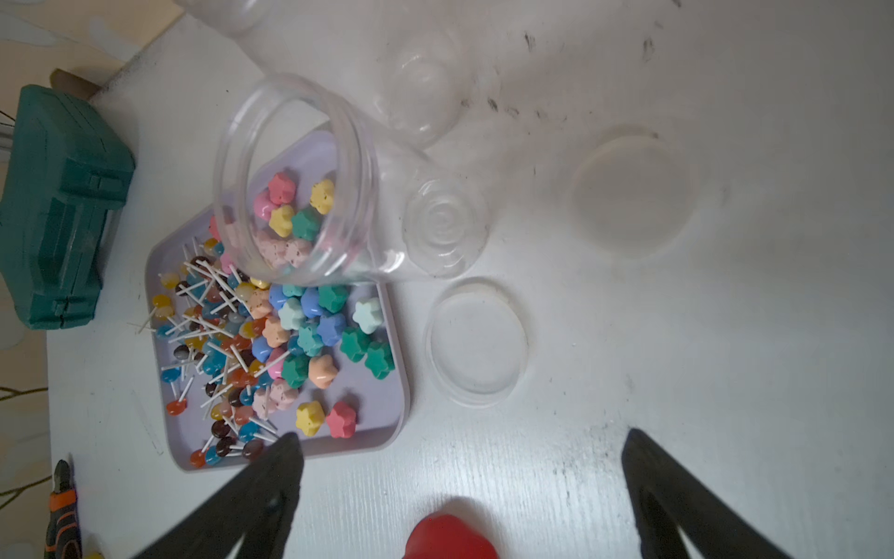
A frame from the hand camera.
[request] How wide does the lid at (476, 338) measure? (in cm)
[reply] about 7 centimetres
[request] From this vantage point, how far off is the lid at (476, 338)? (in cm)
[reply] about 20 centimetres
